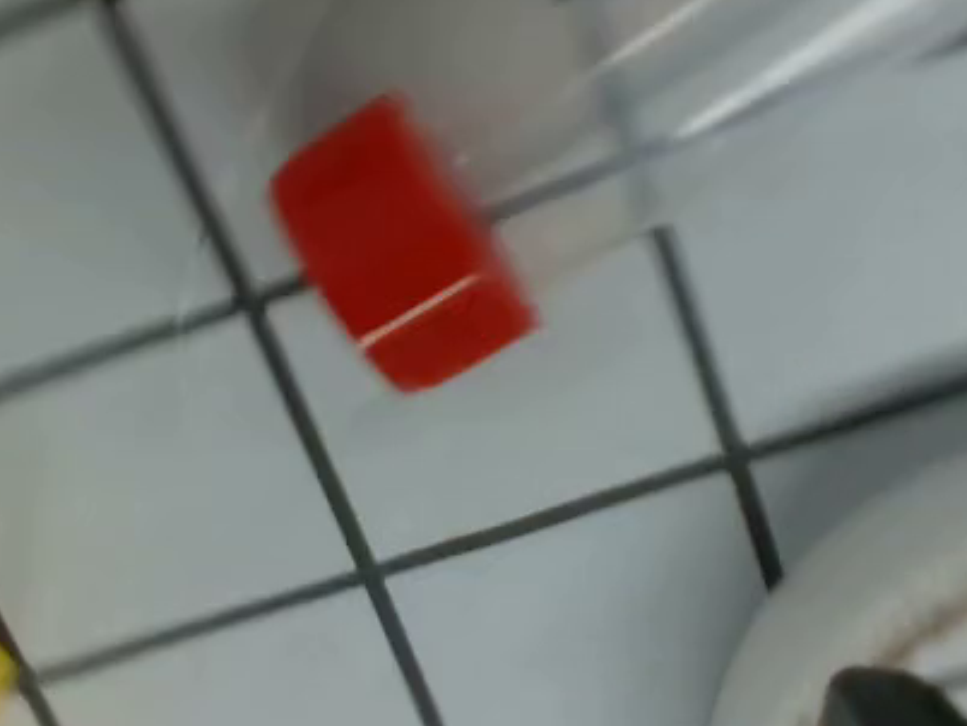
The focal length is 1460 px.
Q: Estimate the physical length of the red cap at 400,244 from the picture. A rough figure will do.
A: 3 cm
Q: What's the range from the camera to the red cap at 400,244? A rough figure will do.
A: 15 cm
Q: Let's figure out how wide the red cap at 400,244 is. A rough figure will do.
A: 2 cm
